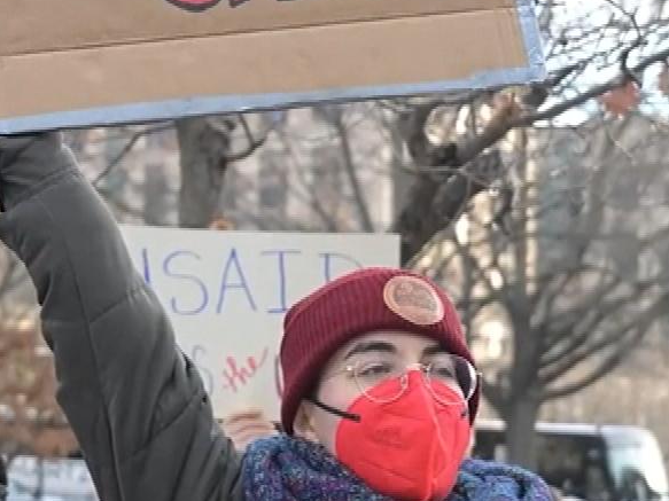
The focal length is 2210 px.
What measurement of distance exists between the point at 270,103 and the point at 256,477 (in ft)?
1.71

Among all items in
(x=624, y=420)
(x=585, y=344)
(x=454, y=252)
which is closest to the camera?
(x=454, y=252)

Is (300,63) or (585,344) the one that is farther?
(585,344)

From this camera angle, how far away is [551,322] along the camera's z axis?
113ft

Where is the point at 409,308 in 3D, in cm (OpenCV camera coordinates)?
(9, 7, 278)

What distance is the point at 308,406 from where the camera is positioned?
281cm

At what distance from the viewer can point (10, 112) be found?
2858 millimetres

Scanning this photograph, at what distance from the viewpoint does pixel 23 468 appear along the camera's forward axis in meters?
38.8

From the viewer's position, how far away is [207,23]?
2.98m

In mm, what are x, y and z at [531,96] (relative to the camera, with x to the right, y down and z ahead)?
(753, -587, 8430)

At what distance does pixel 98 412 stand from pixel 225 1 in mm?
621

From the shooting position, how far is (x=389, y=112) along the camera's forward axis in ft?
39.5

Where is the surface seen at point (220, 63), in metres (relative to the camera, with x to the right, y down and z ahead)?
(-0.15, -0.25, 2.97)

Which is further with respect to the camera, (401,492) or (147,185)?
(147,185)

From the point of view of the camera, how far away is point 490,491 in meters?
2.73

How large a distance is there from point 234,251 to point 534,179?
41.0 feet

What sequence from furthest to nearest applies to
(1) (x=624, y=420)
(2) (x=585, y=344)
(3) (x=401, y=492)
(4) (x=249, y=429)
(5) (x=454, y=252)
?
(1) (x=624, y=420) → (2) (x=585, y=344) → (5) (x=454, y=252) → (4) (x=249, y=429) → (3) (x=401, y=492)

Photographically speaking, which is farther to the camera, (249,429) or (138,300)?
(249,429)

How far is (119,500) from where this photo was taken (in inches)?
108

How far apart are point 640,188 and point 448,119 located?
736 inches

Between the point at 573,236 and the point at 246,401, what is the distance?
2316 centimetres

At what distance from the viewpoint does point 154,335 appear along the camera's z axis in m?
2.73

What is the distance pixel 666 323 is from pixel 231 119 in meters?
30.9
